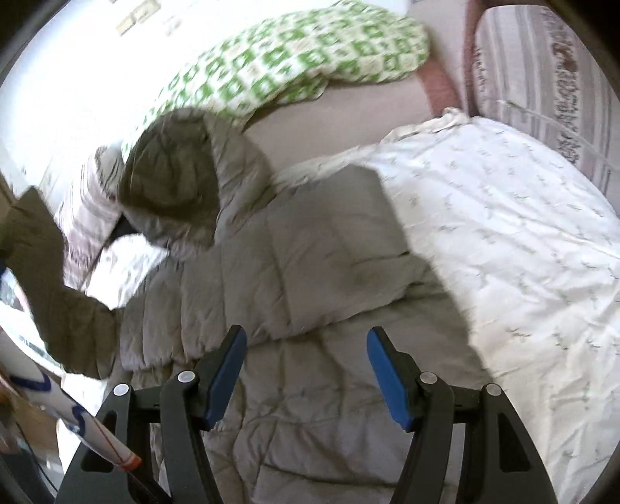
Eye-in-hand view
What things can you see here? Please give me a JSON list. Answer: ["hooded jacket", "bed with white floral cover", "green-and-white patterned pillow", "striped pillows", "black gripper fingers with blue pads"]
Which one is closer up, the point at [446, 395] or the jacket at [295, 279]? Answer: the point at [446, 395]
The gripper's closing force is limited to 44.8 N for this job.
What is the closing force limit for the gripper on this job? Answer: The closing force limit is 44.8 N.
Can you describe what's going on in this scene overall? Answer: A dark grey-brown hooded garment is spread out on a bed with a white floral cover, and several pillows sit behind it. Two black gripper fingers with blue pads reach in from the bottom, and part of one sleeve is raised at the left.
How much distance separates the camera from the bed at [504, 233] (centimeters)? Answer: 20.0 centimetres
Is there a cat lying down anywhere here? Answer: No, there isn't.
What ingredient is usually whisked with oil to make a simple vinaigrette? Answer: Vinegar
